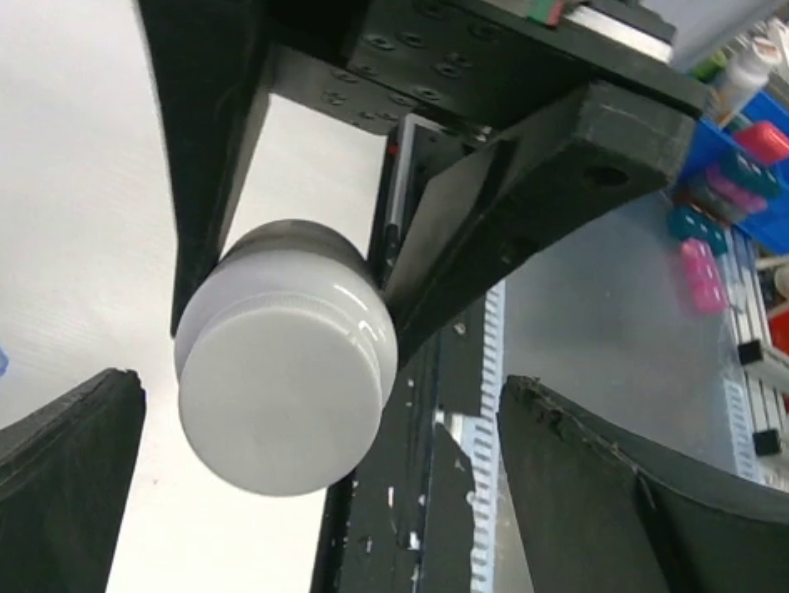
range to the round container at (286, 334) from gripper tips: 3.2 cm.
